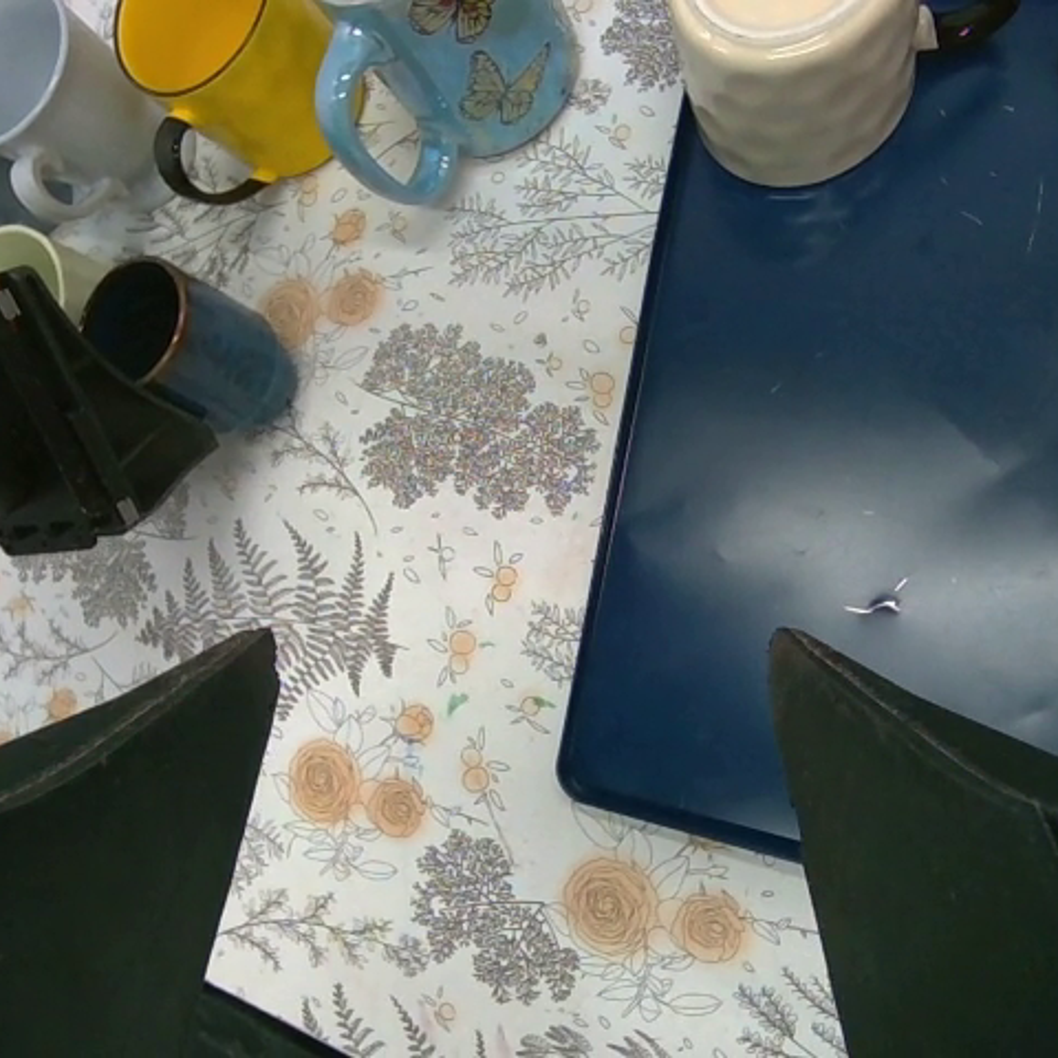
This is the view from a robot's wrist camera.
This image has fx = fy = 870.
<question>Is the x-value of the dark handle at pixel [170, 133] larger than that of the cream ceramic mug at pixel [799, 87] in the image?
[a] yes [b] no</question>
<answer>b</answer>
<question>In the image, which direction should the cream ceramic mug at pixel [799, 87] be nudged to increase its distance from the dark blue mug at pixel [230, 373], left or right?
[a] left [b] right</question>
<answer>b</answer>
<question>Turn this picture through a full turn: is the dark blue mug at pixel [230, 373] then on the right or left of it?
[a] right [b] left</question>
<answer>b</answer>
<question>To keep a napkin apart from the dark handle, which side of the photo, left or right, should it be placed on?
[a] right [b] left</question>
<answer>a</answer>
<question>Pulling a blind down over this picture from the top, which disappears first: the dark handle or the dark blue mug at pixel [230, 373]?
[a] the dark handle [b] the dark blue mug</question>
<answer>a</answer>
